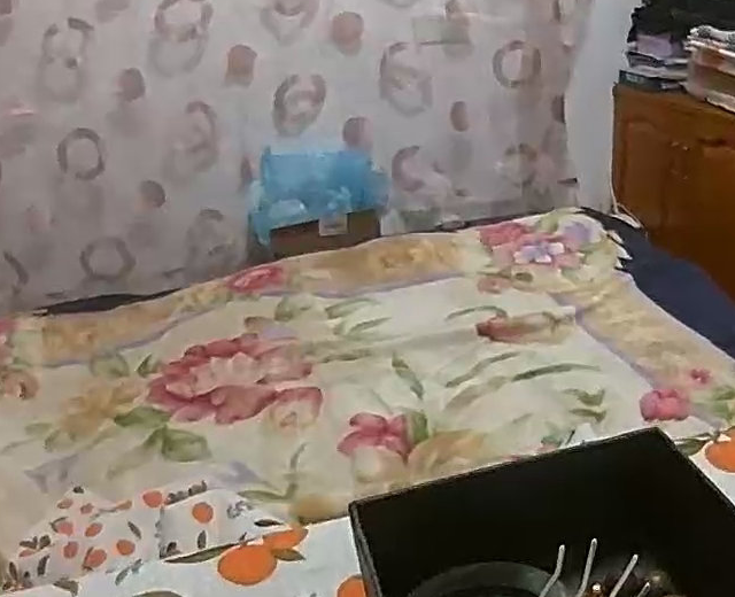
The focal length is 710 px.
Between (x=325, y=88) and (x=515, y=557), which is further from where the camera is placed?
(x=325, y=88)

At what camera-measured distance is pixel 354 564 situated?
0.944 ft

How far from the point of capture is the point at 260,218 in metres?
2.014

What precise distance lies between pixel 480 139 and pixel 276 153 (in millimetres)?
604

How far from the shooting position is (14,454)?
92.5cm

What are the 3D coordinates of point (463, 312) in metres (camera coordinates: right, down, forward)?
(0.158, 0.023, 1.167)

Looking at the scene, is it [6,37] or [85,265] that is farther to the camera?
[85,265]

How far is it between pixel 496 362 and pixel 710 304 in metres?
0.432

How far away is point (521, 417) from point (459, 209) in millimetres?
1366

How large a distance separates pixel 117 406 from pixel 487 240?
2.586 feet

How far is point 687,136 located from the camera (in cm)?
186.8

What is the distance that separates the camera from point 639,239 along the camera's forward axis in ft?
4.604

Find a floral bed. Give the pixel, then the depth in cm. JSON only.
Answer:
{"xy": [330, 371], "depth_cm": 104.1}

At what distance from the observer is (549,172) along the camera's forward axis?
2.163 m

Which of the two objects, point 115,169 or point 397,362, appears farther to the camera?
point 115,169

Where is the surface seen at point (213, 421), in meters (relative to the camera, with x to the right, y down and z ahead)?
(-0.215, 0.161, 0.950)

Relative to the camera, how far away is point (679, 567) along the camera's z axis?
24.8 cm

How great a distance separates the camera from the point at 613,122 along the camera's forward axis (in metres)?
2.214

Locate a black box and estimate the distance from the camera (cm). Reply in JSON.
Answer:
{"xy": [538, 487], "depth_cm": 25.6}
